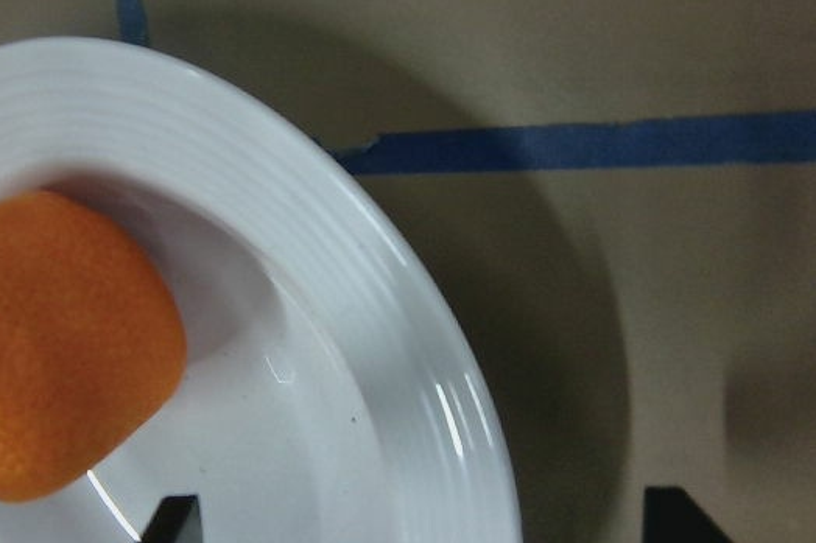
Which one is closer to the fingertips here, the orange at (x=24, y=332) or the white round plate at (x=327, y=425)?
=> The nearer one: the white round plate.
